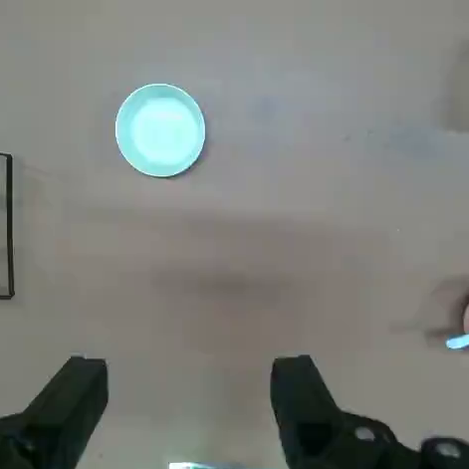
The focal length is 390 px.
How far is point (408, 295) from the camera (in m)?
0.61
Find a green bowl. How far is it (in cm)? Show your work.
Pixel: (159, 124)
Edge pixels: (160, 84), (160, 176)
Apparent size = 176 - 84 = 92 px
True size: about 12.3 cm
Depth = focal length * true size / apparent size = 390 * 12.3 / 92 = 52.1 cm
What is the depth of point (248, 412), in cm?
66.6
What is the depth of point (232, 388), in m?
0.66
